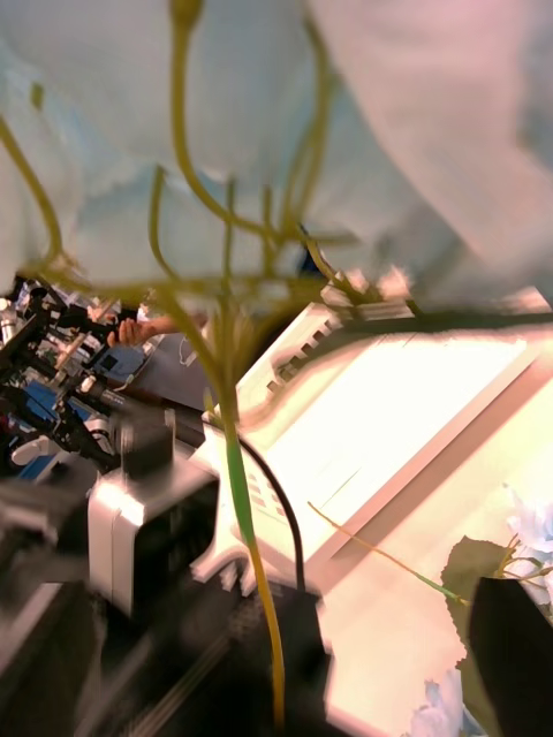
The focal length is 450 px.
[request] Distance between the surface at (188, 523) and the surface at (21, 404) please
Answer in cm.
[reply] It comes to 98.5 cm.
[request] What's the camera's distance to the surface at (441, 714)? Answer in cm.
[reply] Looks like 33.4 cm.
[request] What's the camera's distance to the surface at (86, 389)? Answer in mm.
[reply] Its depth is about 1099 mm.
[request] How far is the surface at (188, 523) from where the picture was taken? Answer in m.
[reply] I'd say 0.189 m.
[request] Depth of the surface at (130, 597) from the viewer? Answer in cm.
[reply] The camera is 18.1 cm from the surface at (130, 597).
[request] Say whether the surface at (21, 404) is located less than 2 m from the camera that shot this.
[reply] Yes
